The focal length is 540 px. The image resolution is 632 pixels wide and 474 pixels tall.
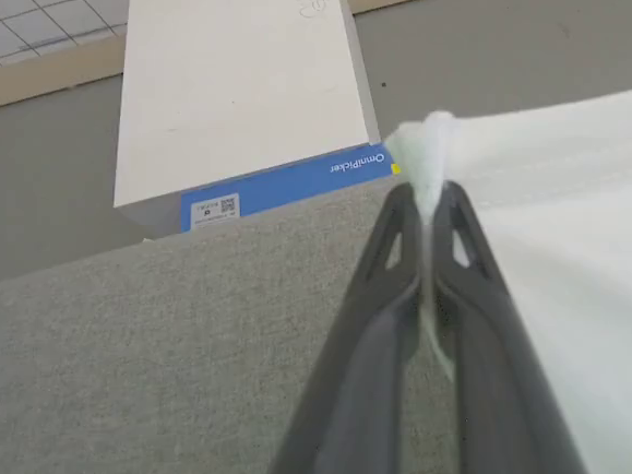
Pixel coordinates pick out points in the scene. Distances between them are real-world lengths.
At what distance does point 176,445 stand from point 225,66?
400 millimetres

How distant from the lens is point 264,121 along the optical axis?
0.462 m

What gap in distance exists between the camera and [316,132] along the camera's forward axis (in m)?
0.445

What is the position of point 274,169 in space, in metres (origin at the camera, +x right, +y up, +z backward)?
(-0.034, 0.055, -0.443)

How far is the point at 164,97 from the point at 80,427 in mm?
381

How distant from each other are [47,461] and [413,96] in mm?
500

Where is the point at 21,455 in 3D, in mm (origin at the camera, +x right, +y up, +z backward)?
(-84, -62, -178)

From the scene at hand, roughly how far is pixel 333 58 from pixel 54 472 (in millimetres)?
381

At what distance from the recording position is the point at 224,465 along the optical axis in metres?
0.156

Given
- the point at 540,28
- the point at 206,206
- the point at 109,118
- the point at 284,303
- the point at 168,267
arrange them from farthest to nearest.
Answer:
1. the point at 109,118
2. the point at 540,28
3. the point at 206,206
4. the point at 168,267
5. the point at 284,303

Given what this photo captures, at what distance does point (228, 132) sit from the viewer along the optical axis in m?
0.469

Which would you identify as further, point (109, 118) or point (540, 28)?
point (109, 118)

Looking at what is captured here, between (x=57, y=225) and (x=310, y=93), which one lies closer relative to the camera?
(x=310, y=93)

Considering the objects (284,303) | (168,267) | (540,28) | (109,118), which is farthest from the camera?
(109,118)

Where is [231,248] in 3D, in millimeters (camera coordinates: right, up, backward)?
(-29, -3, -200)

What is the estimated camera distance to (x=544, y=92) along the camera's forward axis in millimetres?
539

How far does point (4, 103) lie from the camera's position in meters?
0.737

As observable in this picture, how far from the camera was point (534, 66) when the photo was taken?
554 millimetres

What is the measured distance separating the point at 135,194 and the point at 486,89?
0.367 metres

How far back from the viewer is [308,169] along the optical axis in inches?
17.10

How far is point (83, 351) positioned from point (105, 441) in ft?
0.106

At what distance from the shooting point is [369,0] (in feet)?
2.065

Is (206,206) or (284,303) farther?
(206,206)
